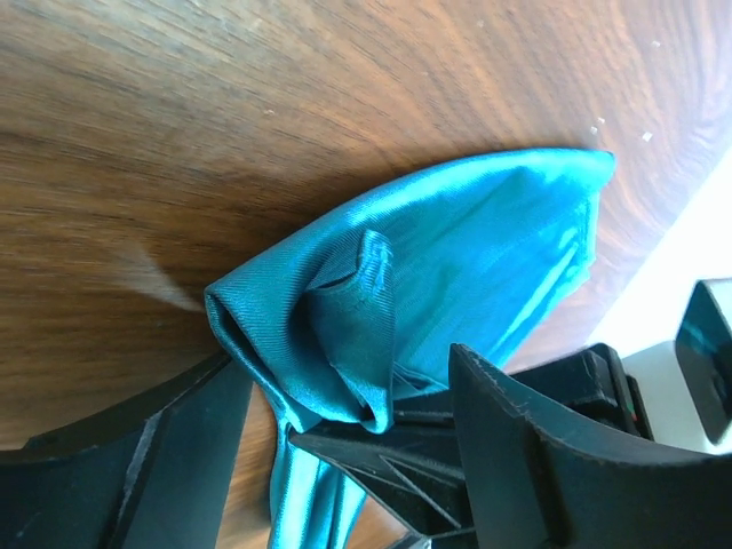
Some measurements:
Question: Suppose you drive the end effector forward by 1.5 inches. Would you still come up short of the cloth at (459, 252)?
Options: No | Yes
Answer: Yes

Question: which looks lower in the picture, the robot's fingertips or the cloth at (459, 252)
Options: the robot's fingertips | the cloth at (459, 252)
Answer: the robot's fingertips

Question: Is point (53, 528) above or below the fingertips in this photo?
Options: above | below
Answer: below

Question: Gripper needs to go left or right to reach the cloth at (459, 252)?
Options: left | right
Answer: right

